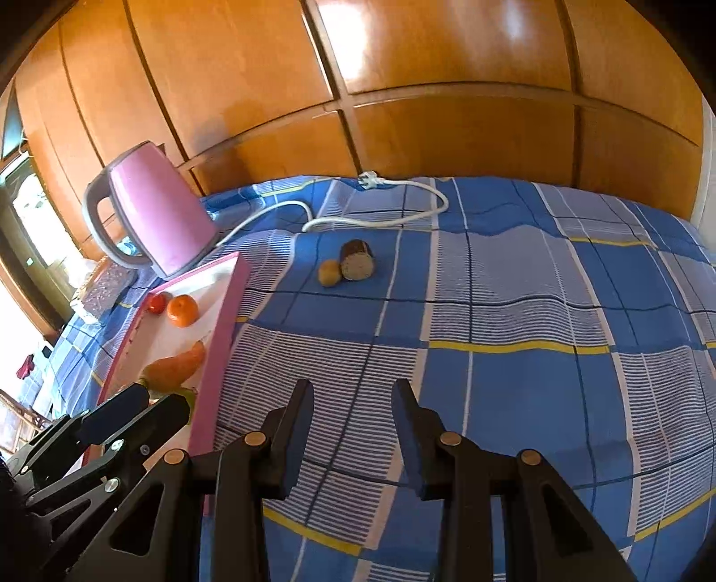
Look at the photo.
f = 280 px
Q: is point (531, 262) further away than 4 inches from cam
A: Yes.
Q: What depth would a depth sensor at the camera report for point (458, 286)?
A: 9.4 inches.
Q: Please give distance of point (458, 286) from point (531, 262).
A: 3.3 inches.
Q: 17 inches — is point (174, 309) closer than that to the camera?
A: Yes.
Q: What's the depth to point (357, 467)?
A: 6.0 inches.
